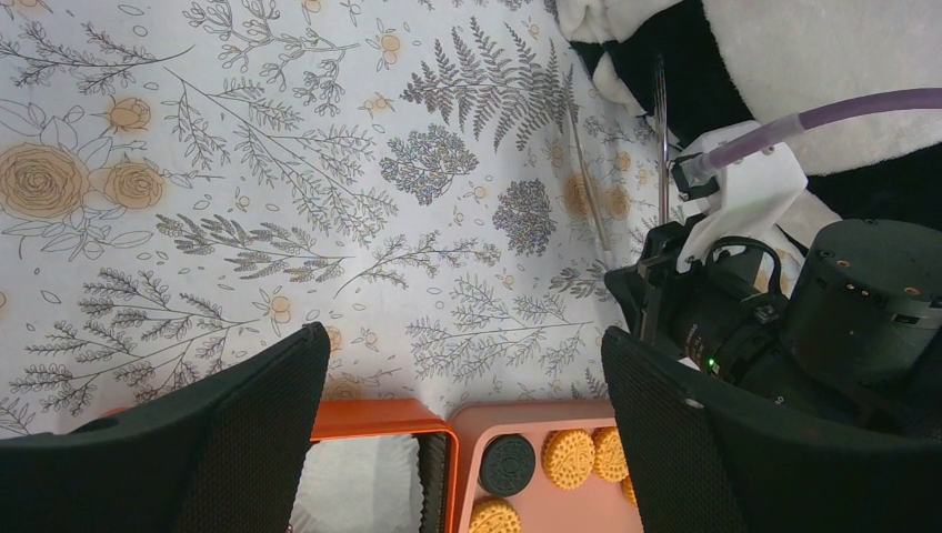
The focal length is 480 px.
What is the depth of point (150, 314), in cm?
27.1
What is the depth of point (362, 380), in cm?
32.7
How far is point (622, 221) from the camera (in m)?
0.431
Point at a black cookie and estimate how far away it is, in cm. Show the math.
Location: (508, 460)
Edge pixels: (507, 435), (507, 496)
Span in pixels = 496 − 435 = 61 px
Actual span ≈ 4.5 cm
Depth = focal length × actual span / span in pixels = 480 × 4.5 / 61 = 35.4 cm
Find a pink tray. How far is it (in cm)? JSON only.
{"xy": [593, 510], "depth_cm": 40.0}
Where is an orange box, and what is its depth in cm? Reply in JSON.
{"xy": [361, 416], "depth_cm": 29.0}
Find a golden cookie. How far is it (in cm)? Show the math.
Location: (567, 449)
Edge pixels: (568, 430), (568, 489)
Span in pixels = 489 − 430 = 59 px
Actual span ≈ 4.7 cm
Depth = focal length × actual span / span in pixels = 480 × 4.7 / 59 = 38.2 cm
